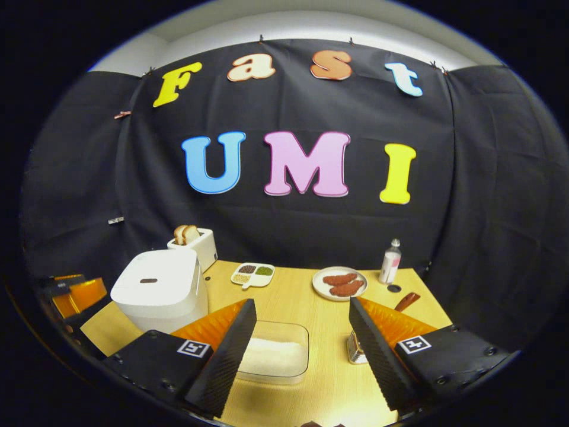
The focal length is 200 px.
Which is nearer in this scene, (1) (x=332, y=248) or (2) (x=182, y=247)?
(2) (x=182, y=247)

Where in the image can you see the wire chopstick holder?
[355,350]

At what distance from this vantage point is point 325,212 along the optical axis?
2.642 ft

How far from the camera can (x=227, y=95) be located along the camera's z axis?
687 millimetres

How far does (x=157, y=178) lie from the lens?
74.1 cm

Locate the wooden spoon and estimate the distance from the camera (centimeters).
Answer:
(407,301), 28.8 centimeters

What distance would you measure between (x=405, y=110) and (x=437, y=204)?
565 millimetres

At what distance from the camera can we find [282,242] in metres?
0.858

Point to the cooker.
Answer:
(157,291)

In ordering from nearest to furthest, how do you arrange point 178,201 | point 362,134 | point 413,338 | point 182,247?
point 413,338
point 182,247
point 362,134
point 178,201

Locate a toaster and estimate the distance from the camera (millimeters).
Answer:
[198,245], 686 millimeters

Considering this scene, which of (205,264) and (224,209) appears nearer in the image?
(205,264)

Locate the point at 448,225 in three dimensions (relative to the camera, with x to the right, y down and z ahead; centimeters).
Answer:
(85.2, 6.6, 71.8)

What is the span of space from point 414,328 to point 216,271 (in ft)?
2.592

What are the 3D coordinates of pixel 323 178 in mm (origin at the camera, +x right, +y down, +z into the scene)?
(163, -165, 770)

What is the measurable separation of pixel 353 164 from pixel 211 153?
621 millimetres

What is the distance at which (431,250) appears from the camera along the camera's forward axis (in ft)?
2.629

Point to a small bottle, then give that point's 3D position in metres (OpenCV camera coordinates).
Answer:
[391,261], at (0.370, 0.188, 0.568)

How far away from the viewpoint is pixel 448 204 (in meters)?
0.727

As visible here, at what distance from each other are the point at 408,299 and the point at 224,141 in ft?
2.912

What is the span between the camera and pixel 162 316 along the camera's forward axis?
0.952 ft

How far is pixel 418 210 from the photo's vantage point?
2.489 ft
